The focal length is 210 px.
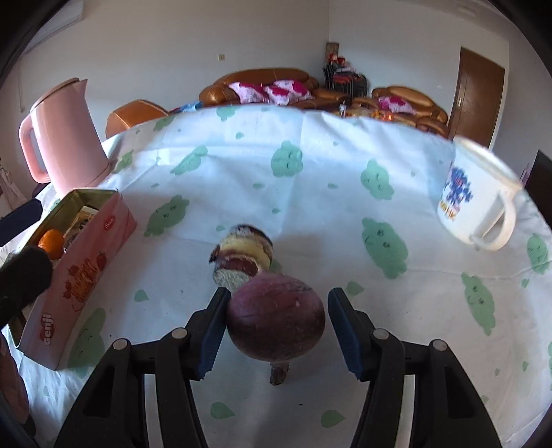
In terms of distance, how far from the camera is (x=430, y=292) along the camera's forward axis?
136 millimetres

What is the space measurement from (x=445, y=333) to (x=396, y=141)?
0.250m

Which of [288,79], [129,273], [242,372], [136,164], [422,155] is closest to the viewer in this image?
[242,372]

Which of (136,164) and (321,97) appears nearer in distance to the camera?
(136,164)

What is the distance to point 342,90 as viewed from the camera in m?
2.919

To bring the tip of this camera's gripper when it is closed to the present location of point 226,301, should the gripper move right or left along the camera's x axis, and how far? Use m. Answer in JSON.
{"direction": "left", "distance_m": 0.028}

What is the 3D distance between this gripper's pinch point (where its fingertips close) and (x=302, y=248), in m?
0.054

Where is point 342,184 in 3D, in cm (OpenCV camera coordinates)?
(7.7, -6.4, 24.1)

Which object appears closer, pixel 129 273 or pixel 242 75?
pixel 129 273

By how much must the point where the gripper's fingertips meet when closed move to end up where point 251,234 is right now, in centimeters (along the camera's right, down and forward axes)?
(-1.9, -3.8, 0.9)

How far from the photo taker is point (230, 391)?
0.097 metres

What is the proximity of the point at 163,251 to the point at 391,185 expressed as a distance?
271mm

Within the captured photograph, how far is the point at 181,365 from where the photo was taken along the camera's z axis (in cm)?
6.1

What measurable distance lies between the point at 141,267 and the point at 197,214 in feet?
0.257

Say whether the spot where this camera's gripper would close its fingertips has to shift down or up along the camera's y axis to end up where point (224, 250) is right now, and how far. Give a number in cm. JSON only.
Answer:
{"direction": "up", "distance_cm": 2.8}

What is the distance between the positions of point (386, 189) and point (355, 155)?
6.1 centimetres

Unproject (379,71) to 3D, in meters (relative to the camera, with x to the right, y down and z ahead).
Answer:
(1.823, -2.992, 2.613)

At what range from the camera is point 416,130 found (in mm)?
245

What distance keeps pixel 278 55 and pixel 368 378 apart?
145.96 inches

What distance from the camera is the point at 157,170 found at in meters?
0.288

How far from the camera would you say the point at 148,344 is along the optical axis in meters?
0.070

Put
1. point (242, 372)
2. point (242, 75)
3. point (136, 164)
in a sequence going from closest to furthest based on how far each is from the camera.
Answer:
point (242, 372) → point (136, 164) → point (242, 75)

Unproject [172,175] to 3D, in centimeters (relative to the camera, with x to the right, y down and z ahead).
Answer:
(-15.2, -8.9, 26.9)

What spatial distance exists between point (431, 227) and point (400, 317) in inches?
4.89

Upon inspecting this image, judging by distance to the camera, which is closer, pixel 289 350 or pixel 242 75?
pixel 289 350

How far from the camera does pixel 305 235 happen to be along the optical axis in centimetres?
18.1

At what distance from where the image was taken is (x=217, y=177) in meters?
0.251
